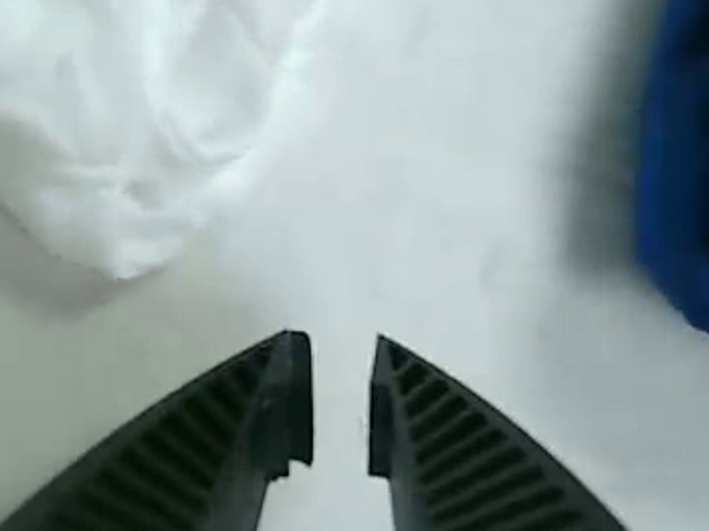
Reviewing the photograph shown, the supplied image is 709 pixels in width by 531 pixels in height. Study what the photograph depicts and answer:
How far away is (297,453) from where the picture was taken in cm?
13.0

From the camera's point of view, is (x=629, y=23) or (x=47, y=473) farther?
(x=629, y=23)

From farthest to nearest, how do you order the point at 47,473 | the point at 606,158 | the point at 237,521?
the point at 606,158, the point at 47,473, the point at 237,521

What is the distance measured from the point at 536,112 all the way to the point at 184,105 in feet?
0.215

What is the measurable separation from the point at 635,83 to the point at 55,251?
112mm

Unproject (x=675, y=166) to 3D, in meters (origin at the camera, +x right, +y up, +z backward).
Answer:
(0.055, 0.017, -0.156)

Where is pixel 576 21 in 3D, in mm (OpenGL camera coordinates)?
(44, 48, -177)

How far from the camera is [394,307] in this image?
0.523ft

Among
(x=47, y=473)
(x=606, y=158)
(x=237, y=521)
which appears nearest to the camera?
(x=237, y=521)

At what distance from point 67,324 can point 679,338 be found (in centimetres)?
10.7

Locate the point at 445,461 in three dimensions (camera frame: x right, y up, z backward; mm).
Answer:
(10, -22, -105)

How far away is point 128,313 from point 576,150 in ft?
0.285

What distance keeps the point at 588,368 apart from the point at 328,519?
0.172 ft

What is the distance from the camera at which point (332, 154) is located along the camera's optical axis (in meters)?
0.164

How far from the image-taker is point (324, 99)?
16.6cm

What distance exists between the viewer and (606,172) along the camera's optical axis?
170 mm

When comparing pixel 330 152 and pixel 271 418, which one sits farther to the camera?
pixel 330 152

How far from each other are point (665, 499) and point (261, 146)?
0.094 m

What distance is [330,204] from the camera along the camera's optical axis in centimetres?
16.2

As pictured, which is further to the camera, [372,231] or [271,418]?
[372,231]

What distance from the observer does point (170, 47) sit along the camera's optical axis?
165 mm

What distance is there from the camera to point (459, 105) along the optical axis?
0.556 ft

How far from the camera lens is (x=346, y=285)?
0.522ft
